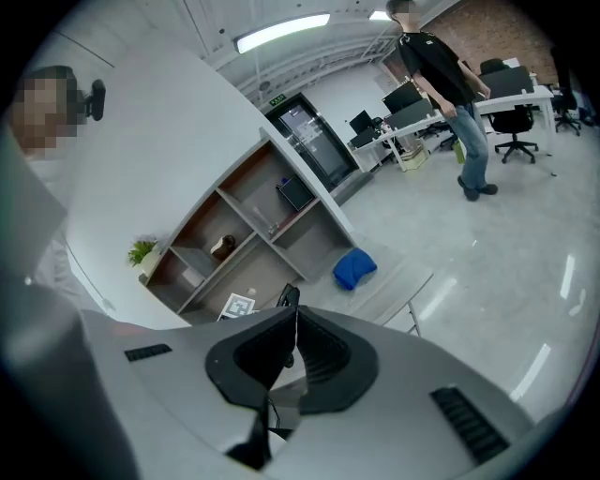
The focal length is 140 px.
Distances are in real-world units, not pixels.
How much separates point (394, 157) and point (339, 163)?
1.424m

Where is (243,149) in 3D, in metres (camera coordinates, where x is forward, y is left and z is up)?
(0.537, 0.247, 0.391)

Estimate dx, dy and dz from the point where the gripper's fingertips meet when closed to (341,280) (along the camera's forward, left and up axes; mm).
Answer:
(368, -153, -94)

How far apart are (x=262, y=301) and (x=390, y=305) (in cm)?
64.7

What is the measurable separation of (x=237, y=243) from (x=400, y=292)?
652 millimetres

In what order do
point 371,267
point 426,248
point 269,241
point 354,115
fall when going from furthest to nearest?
point 354,115
point 426,248
point 269,241
point 371,267

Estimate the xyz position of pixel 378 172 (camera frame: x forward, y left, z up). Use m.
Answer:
(3.083, -1.948, 1.638)

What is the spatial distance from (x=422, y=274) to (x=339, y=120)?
4.049 m

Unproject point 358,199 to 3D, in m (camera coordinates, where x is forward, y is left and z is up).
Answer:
(2.789, -1.228, 0.829)

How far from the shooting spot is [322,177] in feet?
11.150

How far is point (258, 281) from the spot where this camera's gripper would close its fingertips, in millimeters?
669

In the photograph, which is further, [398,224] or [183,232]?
[398,224]

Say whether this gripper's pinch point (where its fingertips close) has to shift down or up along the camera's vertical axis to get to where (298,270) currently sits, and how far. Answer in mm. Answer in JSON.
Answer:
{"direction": "down", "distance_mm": 81}

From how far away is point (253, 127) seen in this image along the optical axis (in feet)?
1.697

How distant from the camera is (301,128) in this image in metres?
2.955

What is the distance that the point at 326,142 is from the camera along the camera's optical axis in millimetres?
3131

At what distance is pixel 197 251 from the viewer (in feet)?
1.901

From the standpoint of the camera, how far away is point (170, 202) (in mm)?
534

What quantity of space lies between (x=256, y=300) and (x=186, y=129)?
953 millimetres

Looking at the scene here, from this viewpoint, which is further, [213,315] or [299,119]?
[299,119]

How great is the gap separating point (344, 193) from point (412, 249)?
2.336 m

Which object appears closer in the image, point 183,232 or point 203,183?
point 183,232

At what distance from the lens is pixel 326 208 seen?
537 mm

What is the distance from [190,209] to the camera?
536 mm

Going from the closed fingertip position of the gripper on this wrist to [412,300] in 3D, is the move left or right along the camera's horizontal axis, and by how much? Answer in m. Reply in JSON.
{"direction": "right", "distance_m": 0.389}

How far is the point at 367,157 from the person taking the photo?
10.683 feet

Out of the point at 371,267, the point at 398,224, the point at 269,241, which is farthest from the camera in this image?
the point at 398,224
